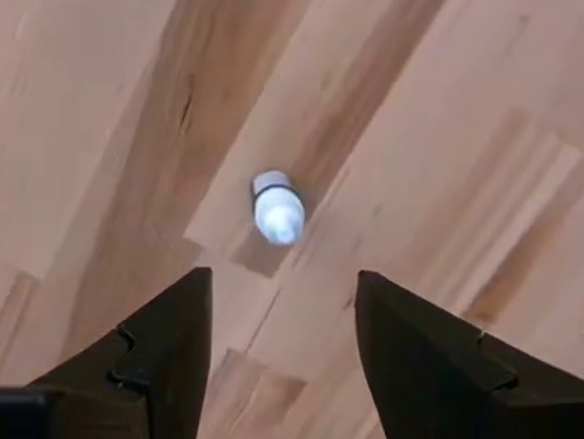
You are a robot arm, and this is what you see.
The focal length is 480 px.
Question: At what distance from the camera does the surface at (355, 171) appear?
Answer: 8.2 in

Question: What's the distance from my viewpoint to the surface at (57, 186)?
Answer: 7.5 in

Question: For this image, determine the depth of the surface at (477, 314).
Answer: 9.4 in

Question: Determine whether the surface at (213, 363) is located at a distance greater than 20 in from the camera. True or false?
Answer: false

